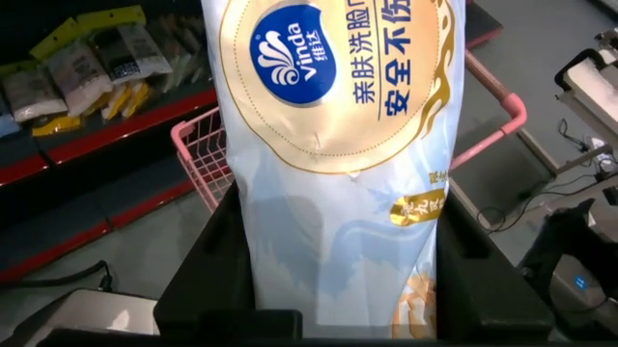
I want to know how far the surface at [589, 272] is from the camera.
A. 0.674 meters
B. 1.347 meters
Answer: B. 1.347 meters
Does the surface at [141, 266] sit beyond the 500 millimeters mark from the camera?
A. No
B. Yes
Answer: B. Yes
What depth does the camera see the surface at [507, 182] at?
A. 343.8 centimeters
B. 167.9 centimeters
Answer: B. 167.9 centimeters
